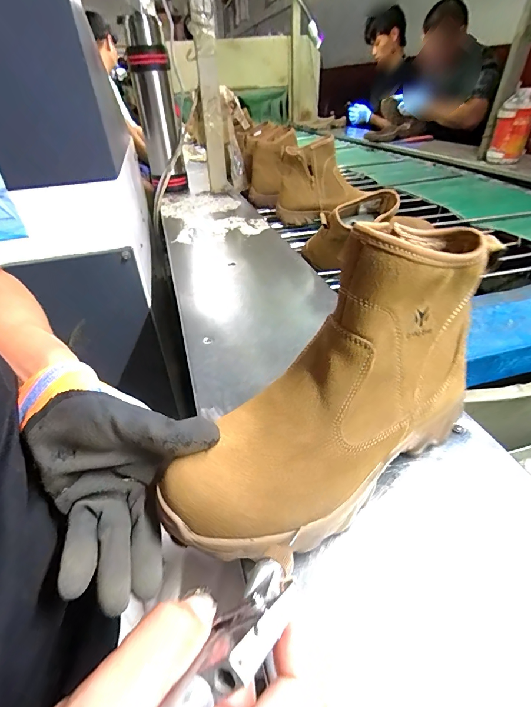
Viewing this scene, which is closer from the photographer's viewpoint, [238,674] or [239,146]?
[238,674]

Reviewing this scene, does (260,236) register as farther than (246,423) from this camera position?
Yes

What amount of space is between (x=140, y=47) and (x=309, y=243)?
841 mm

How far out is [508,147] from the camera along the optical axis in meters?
1.187

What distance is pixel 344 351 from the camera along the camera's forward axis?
22.8cm

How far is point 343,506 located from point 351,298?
13.8 centimetres

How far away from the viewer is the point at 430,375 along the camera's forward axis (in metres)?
0.259

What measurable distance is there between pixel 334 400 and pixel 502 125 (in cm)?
137.1

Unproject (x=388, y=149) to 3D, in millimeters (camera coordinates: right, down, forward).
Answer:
(590, -981, 1776)

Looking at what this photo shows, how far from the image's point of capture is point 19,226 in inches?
23.58

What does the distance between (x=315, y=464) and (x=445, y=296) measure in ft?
0.458

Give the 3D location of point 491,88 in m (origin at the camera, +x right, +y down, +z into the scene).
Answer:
(1.054, -1.231, 1.747)

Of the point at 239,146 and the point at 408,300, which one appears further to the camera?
the point at 239,146

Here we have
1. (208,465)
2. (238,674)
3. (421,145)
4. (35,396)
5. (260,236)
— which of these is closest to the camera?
(238,674)

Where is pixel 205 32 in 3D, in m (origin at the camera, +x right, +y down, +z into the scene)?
(-0.156, -0.822, 0.944)

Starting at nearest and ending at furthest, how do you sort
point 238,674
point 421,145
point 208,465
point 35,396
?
point 238,674
point 208,465
point 35,396
point 421,145

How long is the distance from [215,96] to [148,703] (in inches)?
49.85

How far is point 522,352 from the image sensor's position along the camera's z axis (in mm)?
433

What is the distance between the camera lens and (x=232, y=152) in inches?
44.63

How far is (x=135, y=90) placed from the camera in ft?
3.552

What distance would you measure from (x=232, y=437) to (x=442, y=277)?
169mm

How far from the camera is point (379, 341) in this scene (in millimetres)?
225

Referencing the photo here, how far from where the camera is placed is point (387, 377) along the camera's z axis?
23.7 cm
